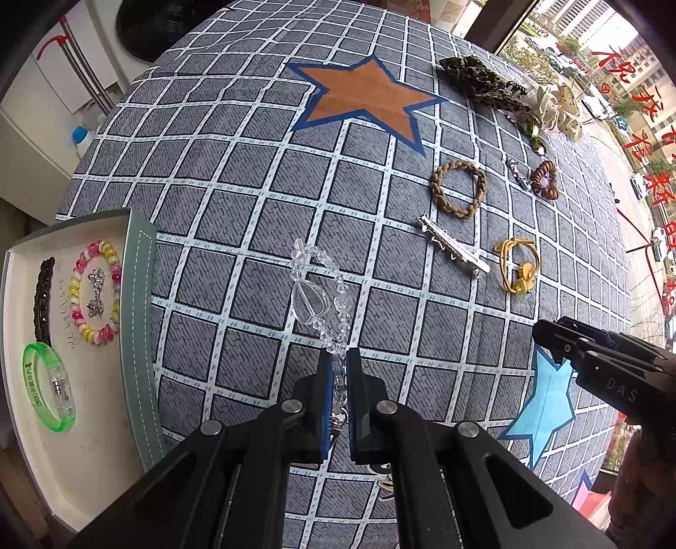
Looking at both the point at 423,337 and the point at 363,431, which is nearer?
the point at 363,431

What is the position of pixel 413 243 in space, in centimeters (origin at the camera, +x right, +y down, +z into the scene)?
(5.0, -3.1, 17.4)

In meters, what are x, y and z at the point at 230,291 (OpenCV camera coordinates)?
(-0.068, 0.002, 0.150)

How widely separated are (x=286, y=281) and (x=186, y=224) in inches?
3.24

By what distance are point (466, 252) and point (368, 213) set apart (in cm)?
7.6

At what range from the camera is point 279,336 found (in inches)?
5.93

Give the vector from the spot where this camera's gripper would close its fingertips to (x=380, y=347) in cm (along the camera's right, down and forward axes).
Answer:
(2.5, 0.2, 2.8)

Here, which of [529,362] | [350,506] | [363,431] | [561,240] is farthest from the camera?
[561,240]

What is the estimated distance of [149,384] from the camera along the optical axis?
0.408 feet

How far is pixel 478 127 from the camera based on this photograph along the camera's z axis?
21.1 cm

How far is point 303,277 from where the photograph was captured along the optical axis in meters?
0.156

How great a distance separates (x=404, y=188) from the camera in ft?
0.590

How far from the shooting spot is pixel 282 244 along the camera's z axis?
0.159 m

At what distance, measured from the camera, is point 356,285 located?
16.2cm

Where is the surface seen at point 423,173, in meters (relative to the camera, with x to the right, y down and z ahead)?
(0.065, -0.091, 0.185)

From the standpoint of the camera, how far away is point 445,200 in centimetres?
17.6

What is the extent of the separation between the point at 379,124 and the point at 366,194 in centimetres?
7.4

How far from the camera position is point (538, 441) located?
167mm

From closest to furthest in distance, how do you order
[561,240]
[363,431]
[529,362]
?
[363,431] < [529,362] < [561,240]

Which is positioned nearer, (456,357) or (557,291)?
(456,357)

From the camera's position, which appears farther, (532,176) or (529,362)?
(532,176)

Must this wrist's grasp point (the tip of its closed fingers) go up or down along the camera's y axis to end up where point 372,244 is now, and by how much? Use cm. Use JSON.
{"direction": "up", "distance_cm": 6.3}

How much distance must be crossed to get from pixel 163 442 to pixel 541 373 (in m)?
0.308

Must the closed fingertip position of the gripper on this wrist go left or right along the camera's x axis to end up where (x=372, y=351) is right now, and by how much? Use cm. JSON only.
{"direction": "right", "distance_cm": 1.9}

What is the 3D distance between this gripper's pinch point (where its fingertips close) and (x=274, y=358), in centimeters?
4.3

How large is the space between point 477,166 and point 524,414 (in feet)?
0.748
